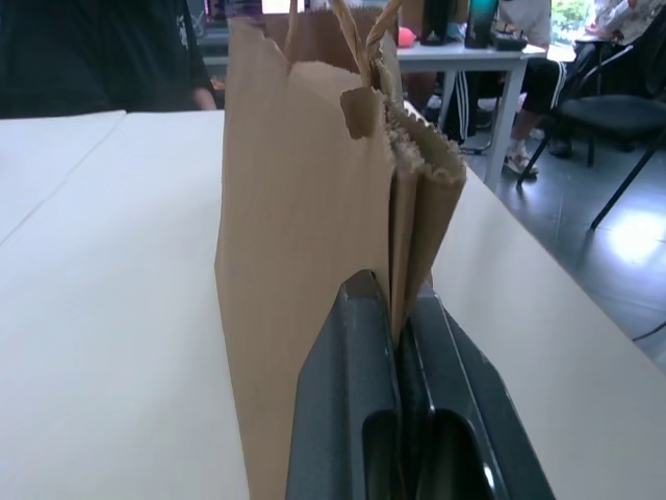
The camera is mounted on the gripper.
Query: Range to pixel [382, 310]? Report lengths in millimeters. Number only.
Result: 70
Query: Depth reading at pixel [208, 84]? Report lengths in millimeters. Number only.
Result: 958
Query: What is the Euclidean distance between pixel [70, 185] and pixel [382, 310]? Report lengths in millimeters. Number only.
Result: 424
